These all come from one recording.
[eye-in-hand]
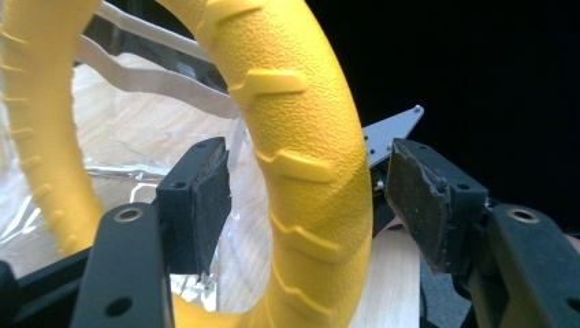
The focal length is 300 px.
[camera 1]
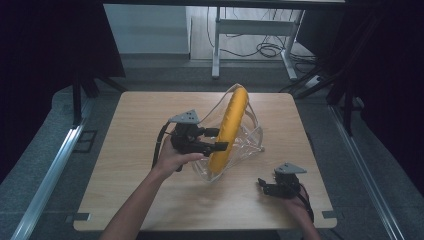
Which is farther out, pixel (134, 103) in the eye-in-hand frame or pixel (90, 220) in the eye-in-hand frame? Pixel (134, 103) in the eye-in-hand frame.
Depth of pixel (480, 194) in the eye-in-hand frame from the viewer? 0.075m.
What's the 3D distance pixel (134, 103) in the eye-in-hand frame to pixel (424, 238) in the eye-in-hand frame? 0.479m.
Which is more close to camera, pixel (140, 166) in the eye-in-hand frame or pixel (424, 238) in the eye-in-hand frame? Pixel (424, 238) in the eye-in-hand frame.
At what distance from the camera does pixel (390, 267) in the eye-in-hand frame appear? 0.365m.
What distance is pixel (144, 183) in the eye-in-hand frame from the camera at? 0.355m.
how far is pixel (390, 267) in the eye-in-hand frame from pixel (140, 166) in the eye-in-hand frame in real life 0.337m.
